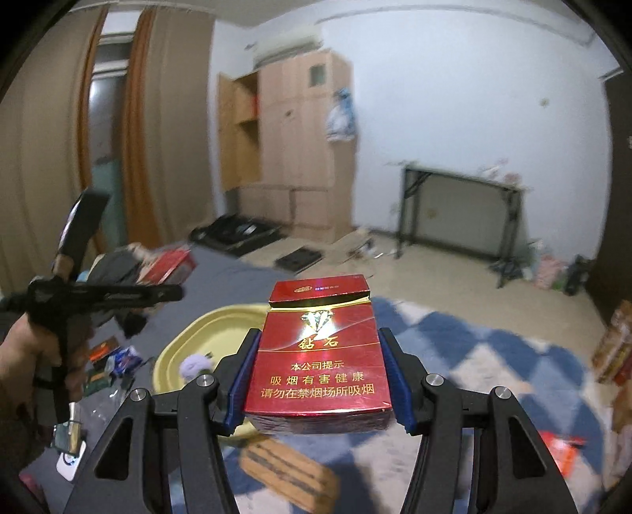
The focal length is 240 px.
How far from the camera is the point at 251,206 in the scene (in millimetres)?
2204

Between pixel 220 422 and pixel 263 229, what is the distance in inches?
75.90

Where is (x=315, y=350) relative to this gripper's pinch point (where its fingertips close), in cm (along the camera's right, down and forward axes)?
(-0.2, -0.2, -3.3)

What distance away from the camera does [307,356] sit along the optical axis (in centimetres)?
9.4

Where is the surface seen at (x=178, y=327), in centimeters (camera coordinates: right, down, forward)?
(-27.9, 12.4, 42.9)

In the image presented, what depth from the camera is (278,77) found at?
5.032 feet

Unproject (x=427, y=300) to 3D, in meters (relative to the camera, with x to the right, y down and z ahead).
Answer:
(0.592, 0.186, 1.214)

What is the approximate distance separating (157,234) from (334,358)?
2095mm

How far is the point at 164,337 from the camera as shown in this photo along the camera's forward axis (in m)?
0.405

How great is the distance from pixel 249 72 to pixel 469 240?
265.2cm

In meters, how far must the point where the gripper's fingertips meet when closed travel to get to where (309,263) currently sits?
1.428

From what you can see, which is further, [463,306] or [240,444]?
[463,306]

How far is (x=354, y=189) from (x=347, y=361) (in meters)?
2.133

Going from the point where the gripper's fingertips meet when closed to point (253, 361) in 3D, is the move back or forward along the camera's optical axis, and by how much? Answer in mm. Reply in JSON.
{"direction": "back", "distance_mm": 36}

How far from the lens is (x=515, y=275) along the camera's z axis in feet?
4.463

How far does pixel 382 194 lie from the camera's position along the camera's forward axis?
195.8 cm

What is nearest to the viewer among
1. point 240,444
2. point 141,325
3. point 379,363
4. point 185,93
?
point 379,363

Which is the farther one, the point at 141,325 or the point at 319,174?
the point at 319,174

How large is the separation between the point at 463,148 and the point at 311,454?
76.93 inches

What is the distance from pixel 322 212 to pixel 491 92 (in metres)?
1.689

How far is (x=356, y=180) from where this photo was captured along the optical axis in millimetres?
2032

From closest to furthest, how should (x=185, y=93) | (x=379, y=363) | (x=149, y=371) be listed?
(x=379, y=363) → (x=149, y=371) → (x=185, y=93)

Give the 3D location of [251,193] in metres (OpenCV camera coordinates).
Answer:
(-0.599, -0.669, 2.137)

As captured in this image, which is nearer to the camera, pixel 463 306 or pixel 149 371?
pixel 149 371

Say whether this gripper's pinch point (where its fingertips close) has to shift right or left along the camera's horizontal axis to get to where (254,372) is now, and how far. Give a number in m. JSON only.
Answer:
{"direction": "left", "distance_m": 0.026}

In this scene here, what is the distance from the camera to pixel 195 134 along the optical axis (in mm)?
1719

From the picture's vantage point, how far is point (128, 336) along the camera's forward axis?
0.392m
